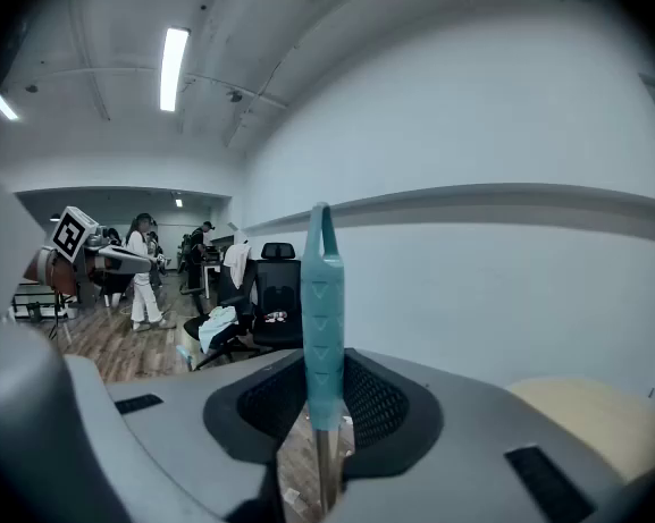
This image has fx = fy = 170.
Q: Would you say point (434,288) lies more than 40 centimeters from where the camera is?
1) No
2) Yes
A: 2) Yes
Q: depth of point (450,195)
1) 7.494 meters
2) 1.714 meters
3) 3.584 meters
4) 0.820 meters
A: 4) 0.820 meters
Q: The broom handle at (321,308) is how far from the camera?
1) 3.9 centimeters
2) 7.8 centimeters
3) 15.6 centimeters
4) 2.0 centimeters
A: 2) 7.8 centimeters
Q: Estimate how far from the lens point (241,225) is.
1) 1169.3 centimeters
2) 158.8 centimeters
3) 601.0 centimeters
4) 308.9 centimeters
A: 4) 308.9 centimeters
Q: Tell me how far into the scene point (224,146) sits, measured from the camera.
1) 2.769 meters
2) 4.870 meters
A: 1) 2.769 meters
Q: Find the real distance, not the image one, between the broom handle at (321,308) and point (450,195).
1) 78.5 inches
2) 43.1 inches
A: 2) 43.1 inches
